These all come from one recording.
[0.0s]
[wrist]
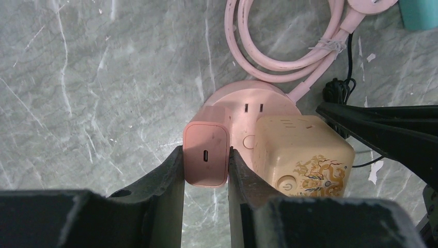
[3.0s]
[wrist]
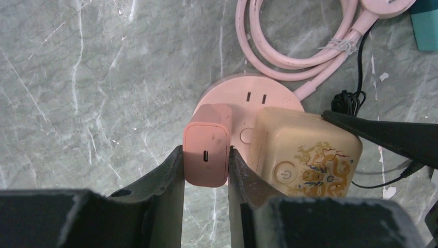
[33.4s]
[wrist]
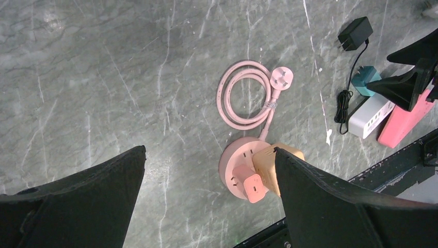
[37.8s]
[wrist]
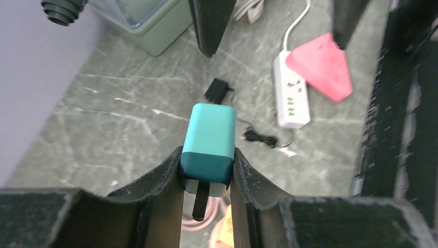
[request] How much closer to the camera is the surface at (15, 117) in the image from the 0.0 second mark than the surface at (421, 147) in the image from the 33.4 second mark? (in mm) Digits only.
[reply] 329
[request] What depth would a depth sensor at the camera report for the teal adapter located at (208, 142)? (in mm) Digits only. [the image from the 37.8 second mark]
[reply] 115
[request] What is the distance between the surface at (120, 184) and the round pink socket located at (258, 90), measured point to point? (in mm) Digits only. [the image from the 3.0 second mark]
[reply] 179
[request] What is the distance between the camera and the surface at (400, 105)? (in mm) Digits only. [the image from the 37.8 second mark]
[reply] 415
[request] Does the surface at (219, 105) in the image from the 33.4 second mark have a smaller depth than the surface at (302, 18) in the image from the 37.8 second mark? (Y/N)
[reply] Y
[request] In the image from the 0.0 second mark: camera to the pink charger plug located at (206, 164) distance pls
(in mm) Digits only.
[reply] 131
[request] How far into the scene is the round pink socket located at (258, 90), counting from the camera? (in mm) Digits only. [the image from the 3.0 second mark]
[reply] 177
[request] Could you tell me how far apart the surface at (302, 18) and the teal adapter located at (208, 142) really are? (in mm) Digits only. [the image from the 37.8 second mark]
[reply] 539
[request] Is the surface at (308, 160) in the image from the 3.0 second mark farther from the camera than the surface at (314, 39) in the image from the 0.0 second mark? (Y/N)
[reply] N
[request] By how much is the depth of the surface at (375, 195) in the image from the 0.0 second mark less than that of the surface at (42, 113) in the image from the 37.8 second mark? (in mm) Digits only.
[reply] 289
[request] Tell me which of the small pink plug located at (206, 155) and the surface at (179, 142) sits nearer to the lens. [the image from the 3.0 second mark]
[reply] small pink plug located at (206, 155)
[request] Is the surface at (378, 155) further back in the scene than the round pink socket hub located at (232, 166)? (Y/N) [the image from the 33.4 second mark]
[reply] Y
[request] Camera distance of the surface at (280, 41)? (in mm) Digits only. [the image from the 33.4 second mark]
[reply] 366
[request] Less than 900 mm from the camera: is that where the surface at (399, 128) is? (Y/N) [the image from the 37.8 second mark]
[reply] Y
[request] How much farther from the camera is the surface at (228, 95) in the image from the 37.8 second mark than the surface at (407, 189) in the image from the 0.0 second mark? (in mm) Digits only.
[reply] 227
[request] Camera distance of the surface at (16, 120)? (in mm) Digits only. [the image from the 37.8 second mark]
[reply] 512
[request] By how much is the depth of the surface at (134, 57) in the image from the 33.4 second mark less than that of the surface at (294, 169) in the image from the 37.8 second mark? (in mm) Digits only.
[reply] 114
